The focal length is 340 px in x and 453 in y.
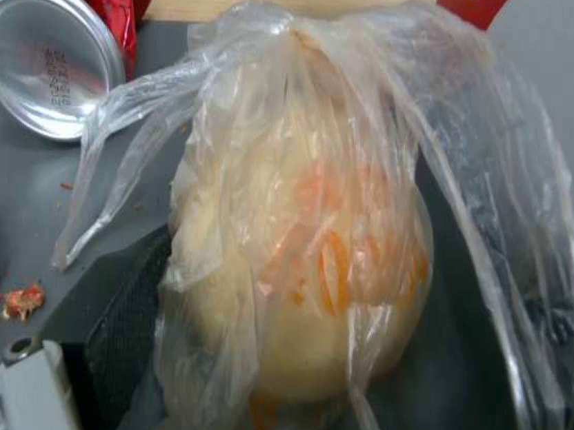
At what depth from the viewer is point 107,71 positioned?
14.5 cm

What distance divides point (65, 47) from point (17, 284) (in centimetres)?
7.2

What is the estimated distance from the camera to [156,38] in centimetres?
24.0

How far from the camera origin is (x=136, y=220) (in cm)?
13.8

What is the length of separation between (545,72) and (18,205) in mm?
202

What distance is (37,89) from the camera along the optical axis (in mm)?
143

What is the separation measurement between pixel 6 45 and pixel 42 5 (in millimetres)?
19

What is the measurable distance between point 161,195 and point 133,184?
0.01 metres

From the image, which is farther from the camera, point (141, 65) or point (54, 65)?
point (141, 65)

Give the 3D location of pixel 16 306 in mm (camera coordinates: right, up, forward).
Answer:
(-89, -23, 112)

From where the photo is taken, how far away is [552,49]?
99mm

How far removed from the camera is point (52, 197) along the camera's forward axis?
0.14 meters

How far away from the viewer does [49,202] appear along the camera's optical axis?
0.14m

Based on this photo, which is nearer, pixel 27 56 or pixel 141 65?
pixel 27 56

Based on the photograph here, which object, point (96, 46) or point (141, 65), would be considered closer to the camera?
point (96, 46)

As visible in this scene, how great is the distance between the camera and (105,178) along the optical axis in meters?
0.15

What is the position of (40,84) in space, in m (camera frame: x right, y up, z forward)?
(-0.104, 0.041, 0.142)

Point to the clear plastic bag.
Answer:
[298,239]
